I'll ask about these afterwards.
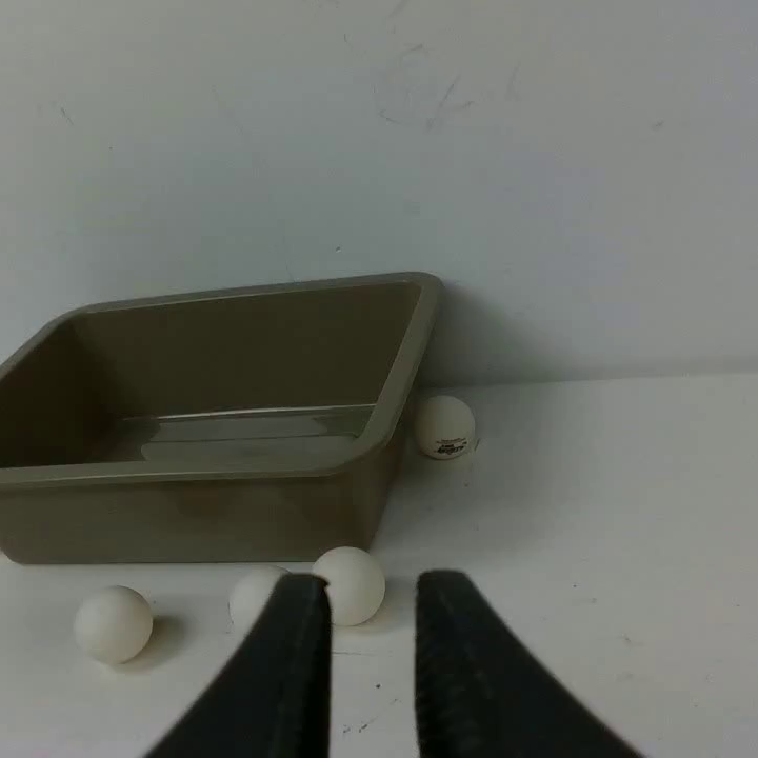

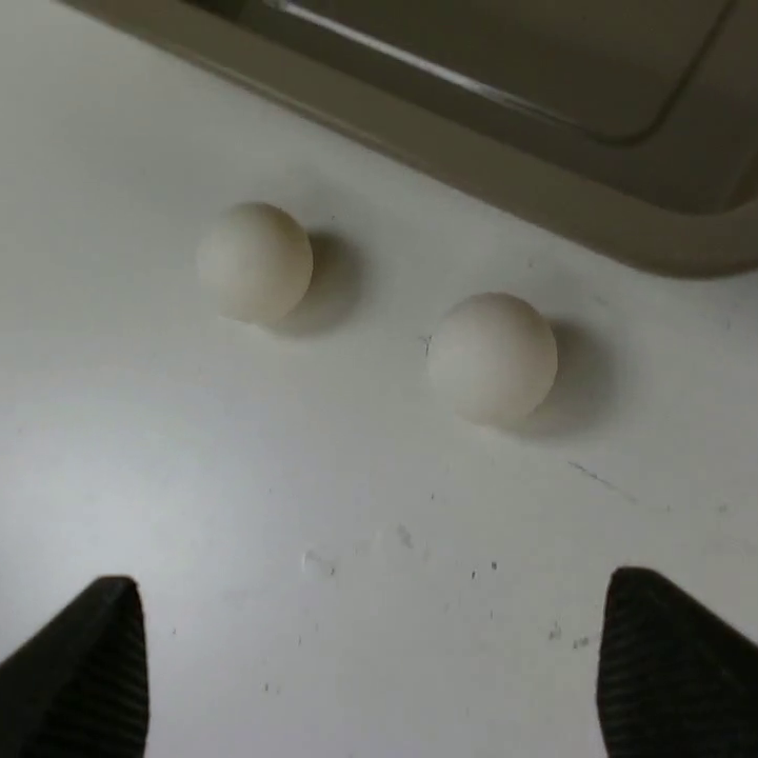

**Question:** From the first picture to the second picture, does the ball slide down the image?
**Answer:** no

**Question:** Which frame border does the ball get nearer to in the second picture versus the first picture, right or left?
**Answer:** right

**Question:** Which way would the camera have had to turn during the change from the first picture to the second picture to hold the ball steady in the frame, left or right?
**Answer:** right

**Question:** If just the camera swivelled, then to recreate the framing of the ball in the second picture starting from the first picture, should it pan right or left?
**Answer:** left

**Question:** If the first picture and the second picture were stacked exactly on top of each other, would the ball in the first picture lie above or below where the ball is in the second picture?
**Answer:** below

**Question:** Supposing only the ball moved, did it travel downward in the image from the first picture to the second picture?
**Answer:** no

